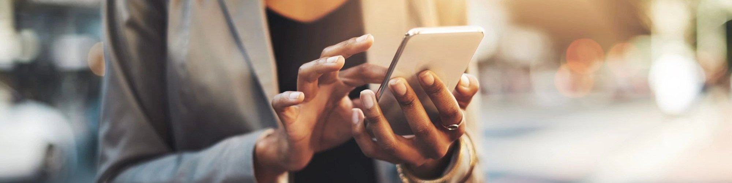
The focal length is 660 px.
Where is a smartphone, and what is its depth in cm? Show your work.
Pixel: (432, 58)
Edge pixels: (383, 113), (468, 26)
Span in pixels = √((468 − 383)² + (113 − 26)²) = 122 px
Physical span ≈ 10.8 cm
Depth = focal length × physical span / span in pixels = 660 × 10.8 / 122 = 58.4 cm
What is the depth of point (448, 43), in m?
0.575
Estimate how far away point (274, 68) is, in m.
0.866
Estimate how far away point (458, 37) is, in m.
0.570
